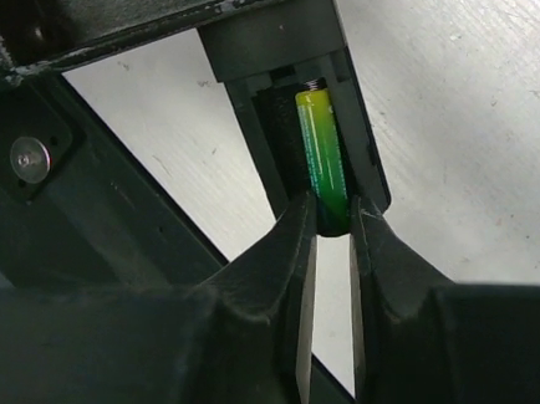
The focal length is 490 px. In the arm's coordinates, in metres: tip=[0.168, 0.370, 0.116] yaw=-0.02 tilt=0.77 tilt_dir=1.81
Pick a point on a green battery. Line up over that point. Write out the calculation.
Green battery: at (316, 117)
Spot straight below the gripper: (333, 205)
Gap right in the image: about -0.003 m
Gap up in the image: about 0.028 m
Image right, in the arm's axes = (cos(yaw), sin(yaw)) = (cos(-0.02), sin(-0.02)) = (1.000, -0.020)
Image up, in the arm's axes = (-sin(yaw), cos(yaw)) = (0.020, 1.000)
Move = gap right * image right + gap up * image up = -0.003 * (1.000, -0.020) + 0.028 * (0.020, 1.000) = (-0.002, 0.028) m
New position = tip + move = (0.168, 0.370) + (-0.002, 0.028) = (0.166, 0.398) m
Length of the move = sqrt((-0.002)^2 + 0.028^2) = 0.028 m
Lined up already (within 0.02 m)? 0.028 >= 0.02, so no
